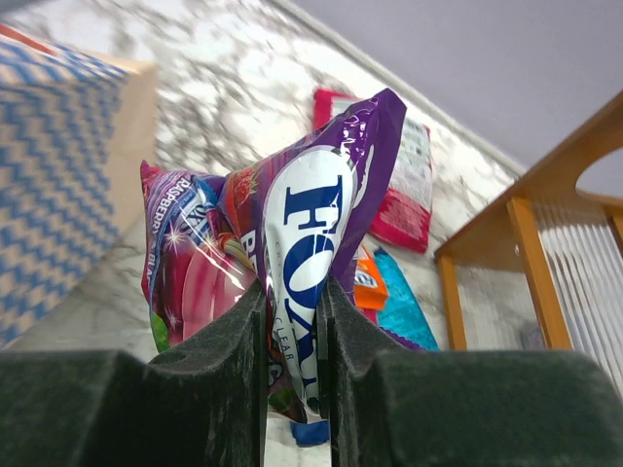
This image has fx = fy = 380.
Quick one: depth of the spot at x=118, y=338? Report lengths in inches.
14.6 inches.
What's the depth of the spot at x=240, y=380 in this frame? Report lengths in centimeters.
8.5 centimeters.
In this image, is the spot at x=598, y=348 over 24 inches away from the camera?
Nope.
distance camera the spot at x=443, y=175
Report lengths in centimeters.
58.9 centimeters.
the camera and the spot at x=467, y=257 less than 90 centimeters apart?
Yep.
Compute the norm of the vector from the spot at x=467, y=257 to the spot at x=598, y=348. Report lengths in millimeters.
180 millimeters.
